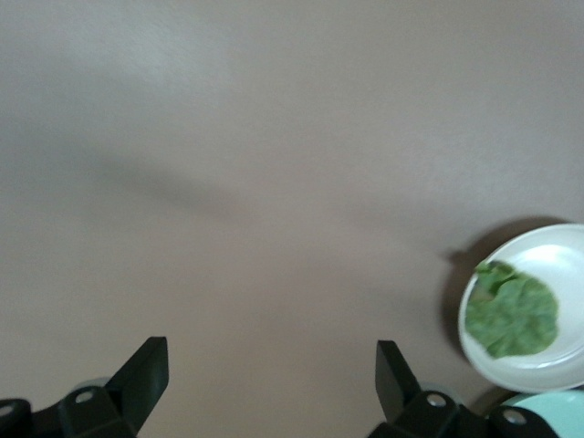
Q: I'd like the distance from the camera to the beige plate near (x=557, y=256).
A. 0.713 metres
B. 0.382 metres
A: B. 0.382 metres
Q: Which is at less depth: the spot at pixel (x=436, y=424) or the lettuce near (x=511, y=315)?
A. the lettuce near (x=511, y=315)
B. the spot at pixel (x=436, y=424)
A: B. the spot at pixel (x=436, y=424)
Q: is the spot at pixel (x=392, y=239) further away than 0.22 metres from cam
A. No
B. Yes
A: B. Yes
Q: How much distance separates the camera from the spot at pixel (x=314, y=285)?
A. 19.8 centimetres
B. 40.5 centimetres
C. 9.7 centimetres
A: B. 40.5 centimetres
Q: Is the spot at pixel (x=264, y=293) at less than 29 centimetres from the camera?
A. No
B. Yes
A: A. No
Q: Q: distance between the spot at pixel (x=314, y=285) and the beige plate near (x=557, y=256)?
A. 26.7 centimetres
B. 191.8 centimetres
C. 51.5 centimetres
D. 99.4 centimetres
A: A. 26.7 centimetres
